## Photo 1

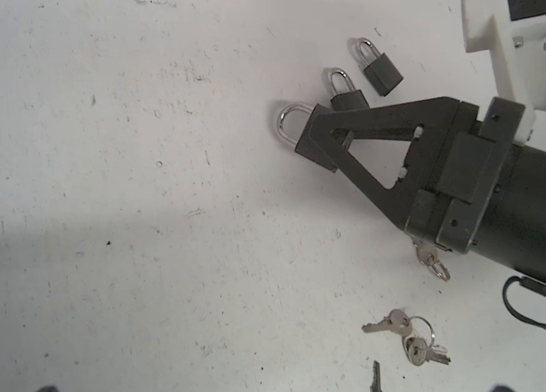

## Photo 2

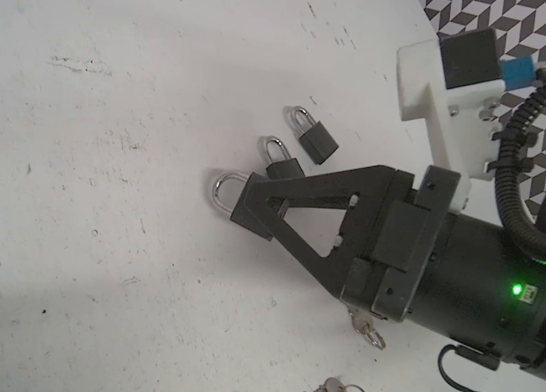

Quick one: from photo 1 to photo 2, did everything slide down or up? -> down
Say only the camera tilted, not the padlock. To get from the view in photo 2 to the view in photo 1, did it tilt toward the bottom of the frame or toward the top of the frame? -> toward the bottom of the frame
